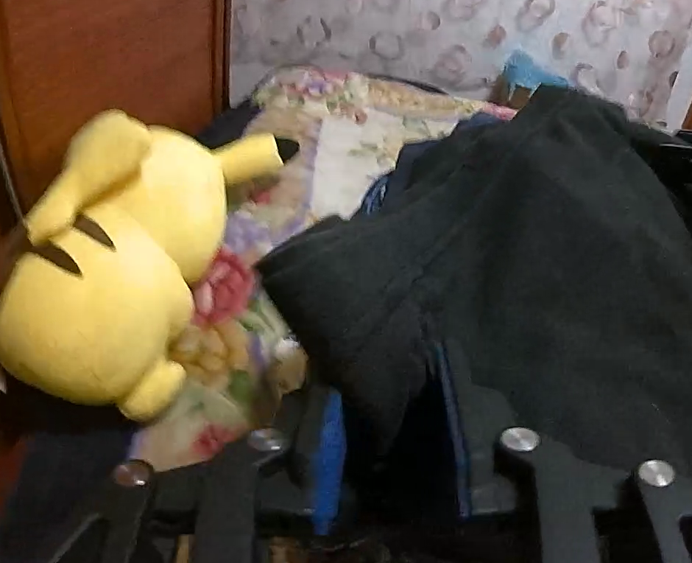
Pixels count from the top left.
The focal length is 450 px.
Pixel [633, 107] is how far from the camera? Roughly is fine. Tell me briefly.
That's 1718 mm.
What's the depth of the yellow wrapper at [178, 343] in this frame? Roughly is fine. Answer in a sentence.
This image doesn't seem to have a yellow wrapper in it.
Point to the black garment.
[519, 247]
